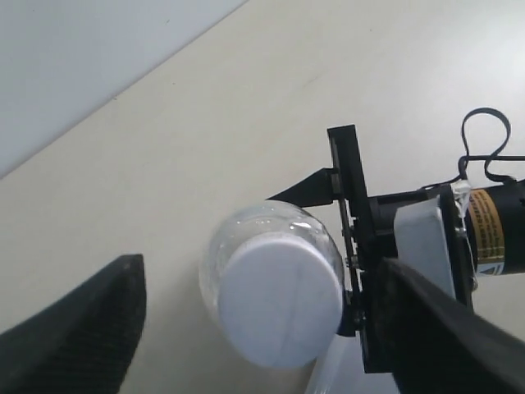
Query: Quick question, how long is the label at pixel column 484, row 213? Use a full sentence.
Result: Along its longest axis, the label at pixel column 484, row 213 measures 5.1 cm.
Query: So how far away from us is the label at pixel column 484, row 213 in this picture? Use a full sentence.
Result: From where the picture was taken, the label at pixel column 484, row 213 is about 24.1 cm away.
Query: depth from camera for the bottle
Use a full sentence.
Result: The depth of the bottle is 11.7 cm.
